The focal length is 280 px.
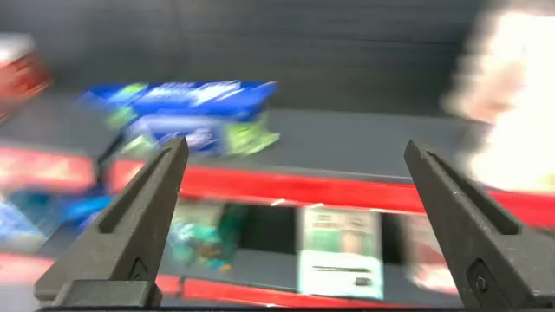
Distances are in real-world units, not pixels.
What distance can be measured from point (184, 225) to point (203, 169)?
0.701ft

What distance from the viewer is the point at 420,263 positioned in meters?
0.645

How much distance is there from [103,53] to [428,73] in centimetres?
61.5

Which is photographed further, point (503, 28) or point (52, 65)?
point (52, 65)

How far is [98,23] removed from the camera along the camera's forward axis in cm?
52.6

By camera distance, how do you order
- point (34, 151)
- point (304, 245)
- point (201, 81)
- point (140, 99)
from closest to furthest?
1. point (140, 99)
2. point (34, 151)
3. point (201, 81)
4. point (304, 245)

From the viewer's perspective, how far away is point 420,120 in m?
0.413

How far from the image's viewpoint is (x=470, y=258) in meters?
0.085

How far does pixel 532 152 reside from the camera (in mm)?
279

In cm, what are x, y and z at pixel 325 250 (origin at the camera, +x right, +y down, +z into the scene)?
(10.3, 19.1, 60.2)

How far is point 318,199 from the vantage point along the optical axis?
1.144 ft

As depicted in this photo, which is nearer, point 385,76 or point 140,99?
point 140,99

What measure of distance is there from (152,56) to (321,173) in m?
0.421

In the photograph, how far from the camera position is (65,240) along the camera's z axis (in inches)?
25.78

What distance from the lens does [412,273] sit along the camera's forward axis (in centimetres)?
64.8

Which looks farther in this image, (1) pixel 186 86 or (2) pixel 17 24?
(2) pixel 17 24

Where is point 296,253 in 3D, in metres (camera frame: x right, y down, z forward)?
(0.044, 0.215, 0.659)

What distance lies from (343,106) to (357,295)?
1.280 ft

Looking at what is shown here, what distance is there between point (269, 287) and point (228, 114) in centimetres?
43.6

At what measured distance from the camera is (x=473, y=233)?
0.275 ft

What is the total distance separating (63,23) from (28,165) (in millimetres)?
324

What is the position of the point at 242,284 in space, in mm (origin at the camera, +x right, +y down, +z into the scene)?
(-73, 263, 601)

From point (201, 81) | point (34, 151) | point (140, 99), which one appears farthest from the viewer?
point (201, 81)
